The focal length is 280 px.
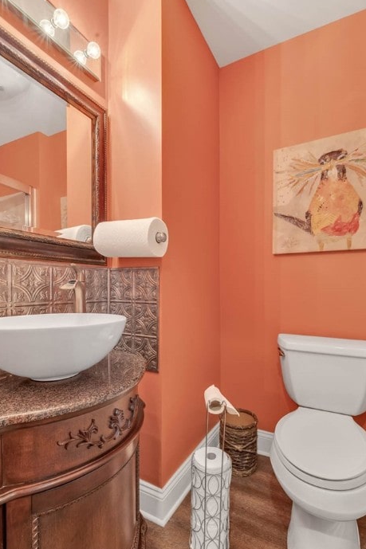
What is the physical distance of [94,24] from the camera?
1.43 meters

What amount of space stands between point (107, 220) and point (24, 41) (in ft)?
2.35

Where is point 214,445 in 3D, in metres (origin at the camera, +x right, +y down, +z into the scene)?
(0.20, 1.09, 1.73)

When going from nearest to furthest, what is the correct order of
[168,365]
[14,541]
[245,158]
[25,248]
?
[14,541] < [25,248] < [168,365] < [245,158]

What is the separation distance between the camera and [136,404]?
864 mm

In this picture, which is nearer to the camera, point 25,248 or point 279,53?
point 25,248

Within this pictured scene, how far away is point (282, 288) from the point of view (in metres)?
1.68

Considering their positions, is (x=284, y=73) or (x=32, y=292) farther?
(x=284, y=73)

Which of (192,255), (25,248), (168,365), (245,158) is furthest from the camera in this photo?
(245,158)

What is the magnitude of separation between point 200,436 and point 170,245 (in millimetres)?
1119

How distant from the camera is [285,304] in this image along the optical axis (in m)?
1.67

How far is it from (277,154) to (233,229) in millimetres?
510

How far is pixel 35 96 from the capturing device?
116 centimetres

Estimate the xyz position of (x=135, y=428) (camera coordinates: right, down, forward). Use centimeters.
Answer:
(-14, 47, 85)

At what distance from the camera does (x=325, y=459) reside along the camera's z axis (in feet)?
3.21

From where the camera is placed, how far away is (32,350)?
639mm

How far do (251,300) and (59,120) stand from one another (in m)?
1.38

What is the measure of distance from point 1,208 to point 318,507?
4.81 feet

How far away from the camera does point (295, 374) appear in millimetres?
1419

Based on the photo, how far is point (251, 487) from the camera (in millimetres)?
1441

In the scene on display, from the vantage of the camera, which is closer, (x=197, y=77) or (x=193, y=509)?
(x=193, y=509)

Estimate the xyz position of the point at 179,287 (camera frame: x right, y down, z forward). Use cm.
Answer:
(-2, 7, 141)

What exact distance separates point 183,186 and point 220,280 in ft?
2.29
